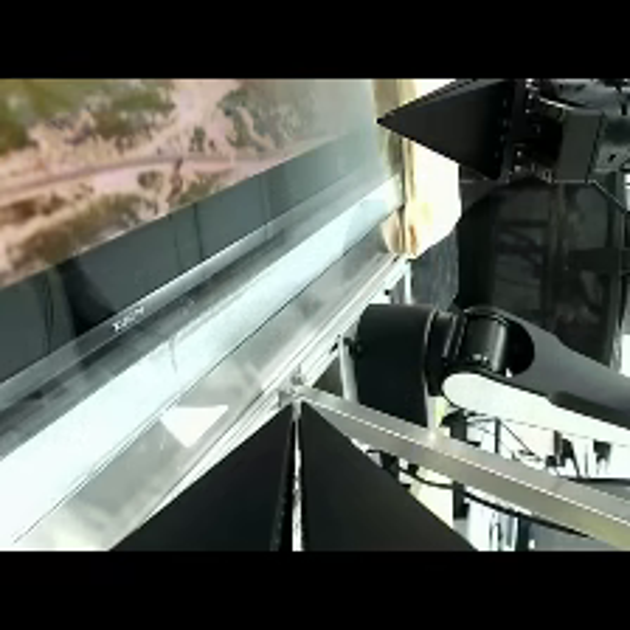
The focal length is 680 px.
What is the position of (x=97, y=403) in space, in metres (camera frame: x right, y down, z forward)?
(-0.104, 0.042, 0.357)

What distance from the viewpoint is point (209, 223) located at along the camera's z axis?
1.443 feet

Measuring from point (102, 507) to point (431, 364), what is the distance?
0.35 metres

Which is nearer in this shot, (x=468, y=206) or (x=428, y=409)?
(x=428, y=409)

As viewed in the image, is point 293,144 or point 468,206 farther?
point 468,206

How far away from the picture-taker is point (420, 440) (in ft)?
1.45

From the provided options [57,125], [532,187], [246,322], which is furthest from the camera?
[532,187]

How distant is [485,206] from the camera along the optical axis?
145.3cm

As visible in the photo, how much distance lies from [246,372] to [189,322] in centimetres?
8.8

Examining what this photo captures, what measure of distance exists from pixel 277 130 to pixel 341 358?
21.4 cm

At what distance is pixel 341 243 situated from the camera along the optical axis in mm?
657

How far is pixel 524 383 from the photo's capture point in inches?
22.45

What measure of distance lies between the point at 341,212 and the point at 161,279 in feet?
0.96

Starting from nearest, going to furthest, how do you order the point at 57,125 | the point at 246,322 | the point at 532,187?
the point at 57,125
the point at 246,322
the point at 532,187

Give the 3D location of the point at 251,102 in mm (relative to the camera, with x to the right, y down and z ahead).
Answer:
(-29, -158, 478)

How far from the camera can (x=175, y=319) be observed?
16.37 inches

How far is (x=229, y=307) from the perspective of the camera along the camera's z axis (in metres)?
0.47

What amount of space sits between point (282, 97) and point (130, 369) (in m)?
0.26

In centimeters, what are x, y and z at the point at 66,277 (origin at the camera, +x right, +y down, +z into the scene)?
(-11.1, -2.3, 32.9)

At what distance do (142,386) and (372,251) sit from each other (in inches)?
16.23

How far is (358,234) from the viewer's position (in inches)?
27.50

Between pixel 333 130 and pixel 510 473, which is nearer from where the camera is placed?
pixel 510 473

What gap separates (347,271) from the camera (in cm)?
67.9
